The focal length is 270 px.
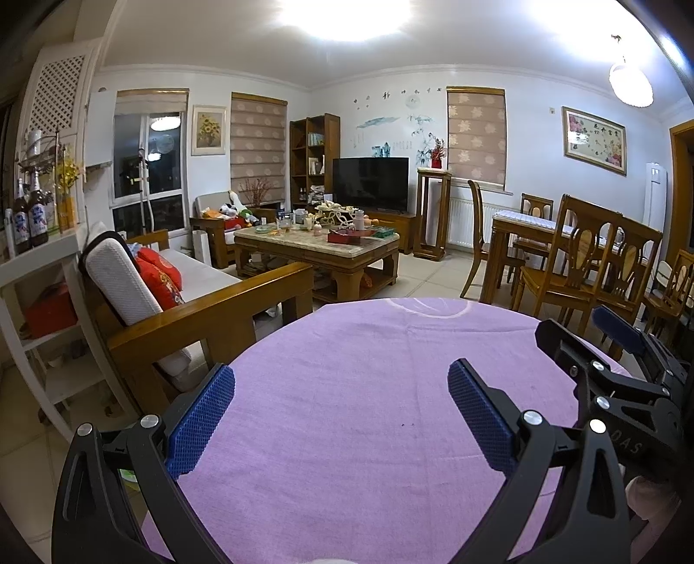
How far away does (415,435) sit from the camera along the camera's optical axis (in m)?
0.22

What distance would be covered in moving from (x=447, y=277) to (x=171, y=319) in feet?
8.56

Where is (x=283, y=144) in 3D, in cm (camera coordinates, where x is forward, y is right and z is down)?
(405.2, -96.3, -251.7)

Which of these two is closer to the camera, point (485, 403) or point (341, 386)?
point (485, 403)

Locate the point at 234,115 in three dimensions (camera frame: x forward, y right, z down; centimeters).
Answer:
(314.5, -155.8, -262.1)

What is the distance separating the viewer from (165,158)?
8.633 feet

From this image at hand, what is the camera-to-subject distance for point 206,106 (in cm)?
274.0

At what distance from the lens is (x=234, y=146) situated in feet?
11.01

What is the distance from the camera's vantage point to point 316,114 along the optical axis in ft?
13.22

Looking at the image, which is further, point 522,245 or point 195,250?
point 195,250

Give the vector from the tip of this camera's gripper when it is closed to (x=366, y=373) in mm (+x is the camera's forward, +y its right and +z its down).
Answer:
(176, 32, 63)

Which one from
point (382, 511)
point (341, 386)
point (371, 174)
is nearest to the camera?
point (382, 511)

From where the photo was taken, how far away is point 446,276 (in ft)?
8.87

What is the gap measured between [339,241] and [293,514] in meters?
1.95

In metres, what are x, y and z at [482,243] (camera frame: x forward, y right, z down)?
(2.211, 1.330, -0.447)

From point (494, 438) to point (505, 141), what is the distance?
150.98 inches

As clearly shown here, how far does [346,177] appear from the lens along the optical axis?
374.2cm

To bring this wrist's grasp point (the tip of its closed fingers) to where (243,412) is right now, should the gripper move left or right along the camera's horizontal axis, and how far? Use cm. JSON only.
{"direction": "left", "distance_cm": 9.7}

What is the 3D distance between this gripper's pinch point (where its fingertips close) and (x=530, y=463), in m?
0.10

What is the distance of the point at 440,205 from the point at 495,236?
1.64 m

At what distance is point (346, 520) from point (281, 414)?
126 mm

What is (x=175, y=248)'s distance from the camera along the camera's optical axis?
3.06 m

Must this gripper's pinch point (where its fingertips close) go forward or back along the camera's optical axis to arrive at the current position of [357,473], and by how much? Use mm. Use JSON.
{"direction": "forward", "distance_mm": 56}

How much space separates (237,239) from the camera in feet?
8.20

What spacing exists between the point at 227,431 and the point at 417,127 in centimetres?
407.4

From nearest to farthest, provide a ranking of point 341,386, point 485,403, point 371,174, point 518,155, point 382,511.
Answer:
point 485,403, point 382,511, point 341,386, point 518,155, point 371,174

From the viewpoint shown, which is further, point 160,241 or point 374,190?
point 374,190
